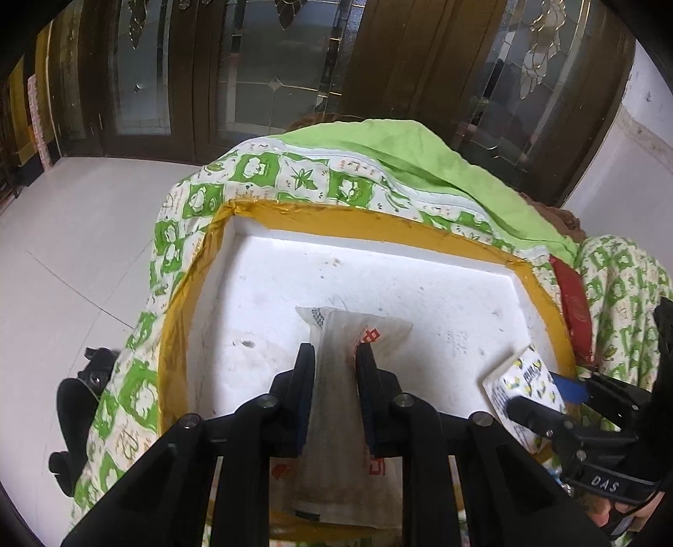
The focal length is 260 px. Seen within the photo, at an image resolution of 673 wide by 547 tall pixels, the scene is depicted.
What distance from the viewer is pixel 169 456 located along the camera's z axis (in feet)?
0.162

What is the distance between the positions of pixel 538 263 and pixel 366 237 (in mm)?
260

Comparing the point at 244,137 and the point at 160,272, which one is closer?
the point at 160,272

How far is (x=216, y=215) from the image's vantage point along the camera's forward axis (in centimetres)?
15.6

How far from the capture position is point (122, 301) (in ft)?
1.972

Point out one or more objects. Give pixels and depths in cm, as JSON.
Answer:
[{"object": "white packet", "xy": [337, 404], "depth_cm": 10.4}]

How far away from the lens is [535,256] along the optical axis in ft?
0.911

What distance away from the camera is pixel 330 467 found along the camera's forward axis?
92 mm

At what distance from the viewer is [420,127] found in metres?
0.322

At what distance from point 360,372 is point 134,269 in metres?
0.892

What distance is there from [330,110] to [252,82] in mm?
337

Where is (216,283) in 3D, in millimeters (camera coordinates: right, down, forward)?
(-80, 0, 161)

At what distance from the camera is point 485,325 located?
20.4cm

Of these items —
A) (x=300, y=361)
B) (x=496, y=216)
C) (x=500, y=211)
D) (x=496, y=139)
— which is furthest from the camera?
(x=496, y=139)

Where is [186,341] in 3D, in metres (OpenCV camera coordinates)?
(-0.079, 0.030, 0.117)

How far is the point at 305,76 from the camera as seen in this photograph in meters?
0.696

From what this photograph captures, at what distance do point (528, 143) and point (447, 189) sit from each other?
0.850 metres

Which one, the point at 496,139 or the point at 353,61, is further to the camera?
the point at 496,139
